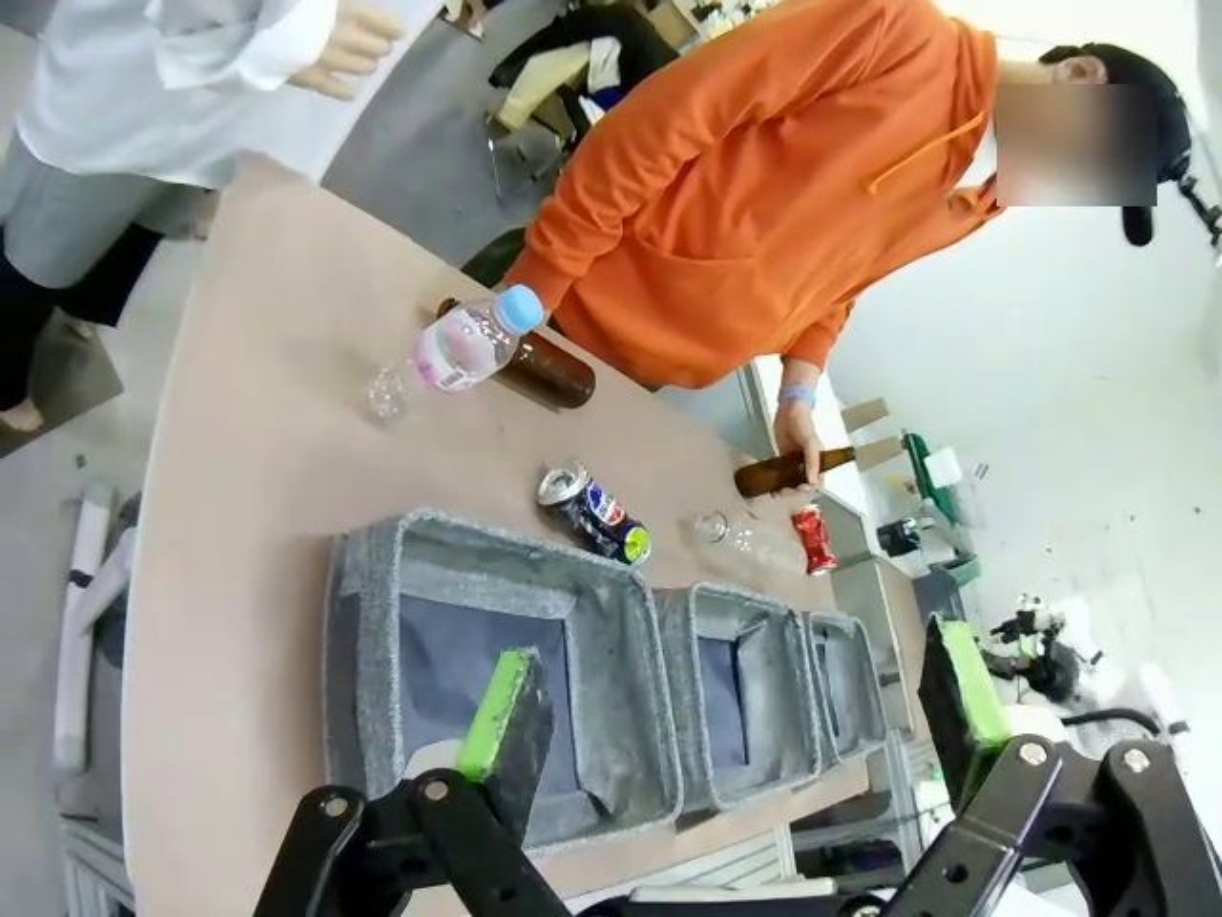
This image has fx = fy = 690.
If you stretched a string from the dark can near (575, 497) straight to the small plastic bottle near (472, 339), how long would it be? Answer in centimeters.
~21.9 cm
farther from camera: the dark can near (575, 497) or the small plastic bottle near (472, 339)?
That would be the dark can.
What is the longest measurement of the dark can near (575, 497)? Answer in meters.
Looks like 0.128 m.
